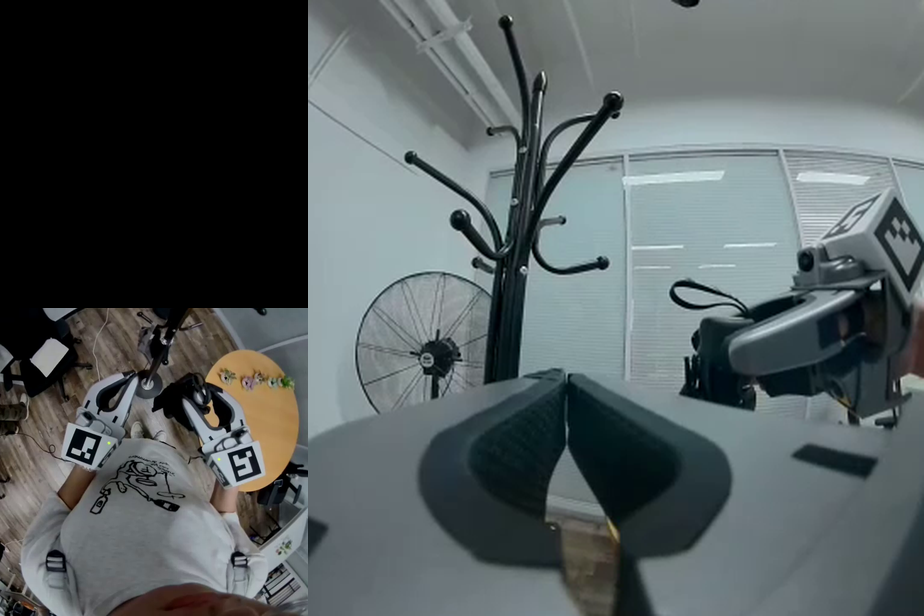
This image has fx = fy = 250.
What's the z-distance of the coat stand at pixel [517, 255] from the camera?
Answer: 0.32 m
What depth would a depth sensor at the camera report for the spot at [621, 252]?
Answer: 1.54 m
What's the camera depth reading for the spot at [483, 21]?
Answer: 0.97 m
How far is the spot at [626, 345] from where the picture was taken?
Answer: 1.51 m
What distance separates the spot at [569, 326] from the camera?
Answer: 1.55 m
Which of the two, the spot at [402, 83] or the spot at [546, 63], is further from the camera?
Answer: the spot at [546, 63]
